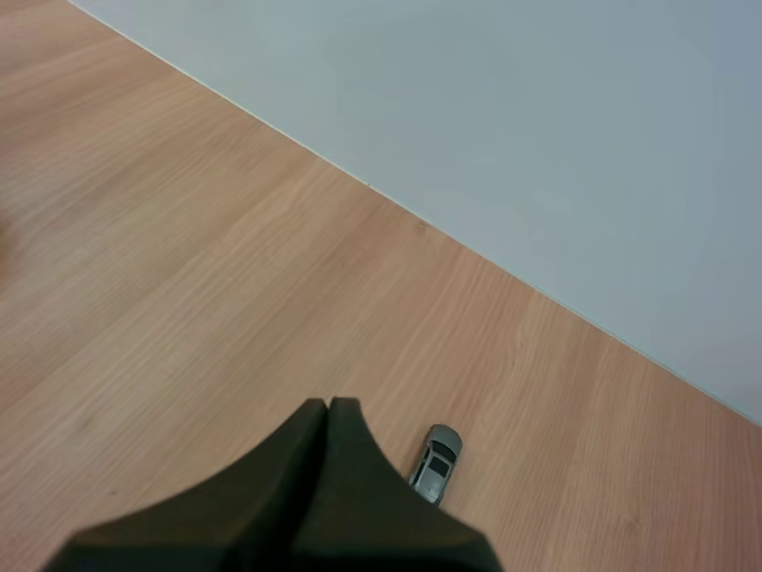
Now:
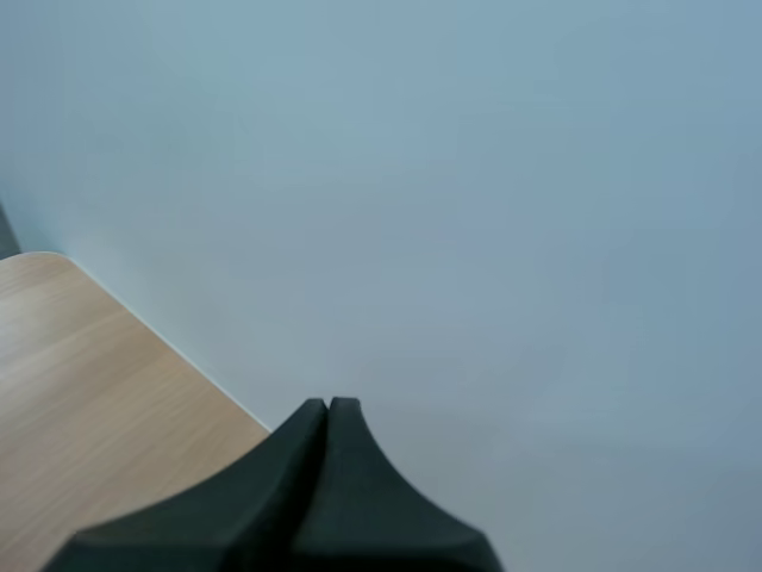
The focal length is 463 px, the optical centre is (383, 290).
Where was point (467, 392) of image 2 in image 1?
out of view
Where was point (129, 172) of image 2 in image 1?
out of view
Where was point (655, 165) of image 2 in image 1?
out of view
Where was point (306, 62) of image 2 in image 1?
out of view
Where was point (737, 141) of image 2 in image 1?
out of view
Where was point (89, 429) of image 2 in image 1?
[127, 122]
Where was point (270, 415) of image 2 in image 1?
[295, 107]
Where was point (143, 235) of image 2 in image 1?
out of view
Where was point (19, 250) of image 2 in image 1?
out of view
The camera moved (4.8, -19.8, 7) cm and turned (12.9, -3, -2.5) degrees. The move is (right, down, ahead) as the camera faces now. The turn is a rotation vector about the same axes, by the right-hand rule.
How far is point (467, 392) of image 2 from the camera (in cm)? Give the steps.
Same point in image 1: out of view, so can't triangulate
Depth ≈ 26.3 cm
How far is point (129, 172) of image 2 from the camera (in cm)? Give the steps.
Same point in image 1: out of view, so can't triangulate
Depth ≈ 34.9 cm
